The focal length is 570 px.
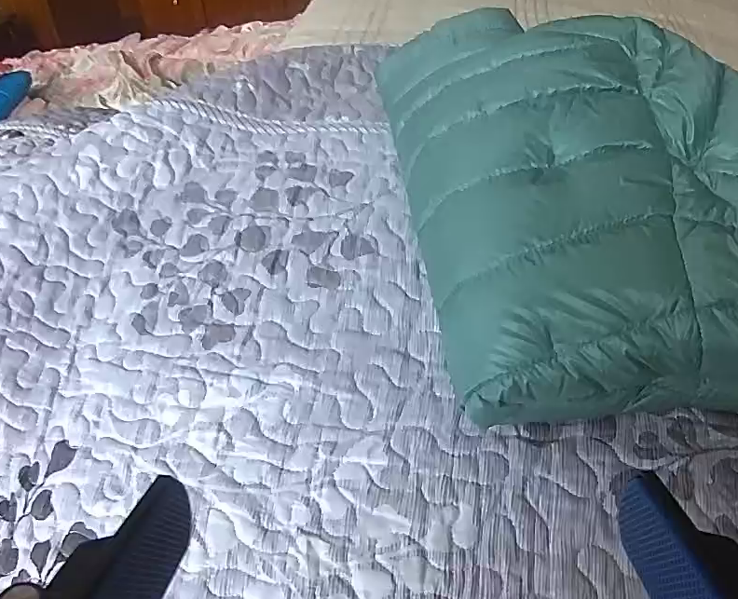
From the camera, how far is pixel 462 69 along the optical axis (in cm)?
38.2

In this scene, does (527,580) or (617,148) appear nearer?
(527,580)

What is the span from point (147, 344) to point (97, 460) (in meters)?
0.085

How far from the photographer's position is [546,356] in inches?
10.24

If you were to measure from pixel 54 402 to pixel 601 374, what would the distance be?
1.085 ft

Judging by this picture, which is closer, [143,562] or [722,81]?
[143,562]

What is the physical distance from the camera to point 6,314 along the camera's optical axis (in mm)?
350

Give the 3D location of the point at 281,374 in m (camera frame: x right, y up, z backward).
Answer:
(-0.052, -0.044, -0.332)

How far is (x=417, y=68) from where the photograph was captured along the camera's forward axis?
417 mm

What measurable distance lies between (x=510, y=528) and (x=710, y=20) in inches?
31.68

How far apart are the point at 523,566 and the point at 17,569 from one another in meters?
0.285

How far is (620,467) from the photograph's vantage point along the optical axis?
278mm

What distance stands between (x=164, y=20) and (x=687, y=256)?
2.481 metres

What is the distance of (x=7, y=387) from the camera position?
32.7cm

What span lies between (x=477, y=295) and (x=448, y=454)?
85mm

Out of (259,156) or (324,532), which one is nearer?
(324,532)

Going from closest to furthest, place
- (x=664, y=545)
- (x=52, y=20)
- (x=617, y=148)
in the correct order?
(x=664, y=545) → (x=617, y=148) → (x=52, y=20)

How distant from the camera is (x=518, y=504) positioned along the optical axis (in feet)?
0.889

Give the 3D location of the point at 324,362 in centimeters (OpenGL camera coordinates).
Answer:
(-2.6, -3.8, -33.7)

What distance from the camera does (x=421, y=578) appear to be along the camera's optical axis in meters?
0.251

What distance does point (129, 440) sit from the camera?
0.311m

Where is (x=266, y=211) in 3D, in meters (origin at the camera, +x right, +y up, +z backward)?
(-0.078, 0.066, -0.422)

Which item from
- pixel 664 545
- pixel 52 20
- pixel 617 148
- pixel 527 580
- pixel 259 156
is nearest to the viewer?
pixel 664 545
